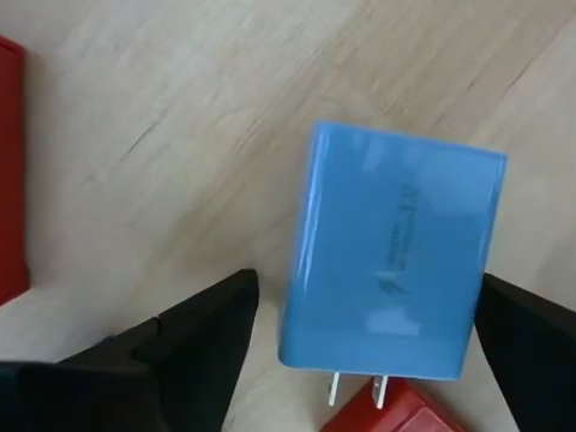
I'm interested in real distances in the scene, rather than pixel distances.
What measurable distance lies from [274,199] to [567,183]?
3.15 inches

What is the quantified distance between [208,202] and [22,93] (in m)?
0.047

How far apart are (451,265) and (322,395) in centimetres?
5.4

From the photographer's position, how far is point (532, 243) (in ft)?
0.335

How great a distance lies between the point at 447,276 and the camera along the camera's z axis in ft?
0.271

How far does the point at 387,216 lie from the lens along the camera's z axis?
81 mm

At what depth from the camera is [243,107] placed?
0.310 feet

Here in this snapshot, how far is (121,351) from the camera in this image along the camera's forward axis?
0.065 meters

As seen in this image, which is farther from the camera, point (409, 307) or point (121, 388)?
point (409, 307)

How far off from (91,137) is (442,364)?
97 mm

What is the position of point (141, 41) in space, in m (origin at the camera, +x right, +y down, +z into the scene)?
(-0.033, -0.040, 0.092)

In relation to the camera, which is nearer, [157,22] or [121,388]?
[121,388]

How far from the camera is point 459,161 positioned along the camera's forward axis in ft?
0.260

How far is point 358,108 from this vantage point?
95 millimetres

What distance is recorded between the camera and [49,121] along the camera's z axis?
0.094 meters

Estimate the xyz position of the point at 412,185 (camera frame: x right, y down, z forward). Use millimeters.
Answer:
(26, -6, 80)

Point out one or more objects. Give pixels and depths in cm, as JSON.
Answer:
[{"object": "light-blue charger", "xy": [391, 264], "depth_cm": 8.2}]
